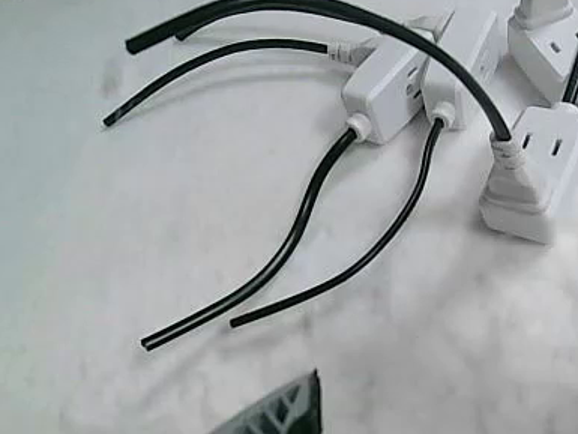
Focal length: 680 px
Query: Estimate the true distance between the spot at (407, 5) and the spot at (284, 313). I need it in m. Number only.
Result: 0.187
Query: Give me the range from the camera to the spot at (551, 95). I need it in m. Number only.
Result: 0.284
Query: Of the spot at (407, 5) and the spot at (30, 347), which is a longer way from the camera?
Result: spot at (407, 5)
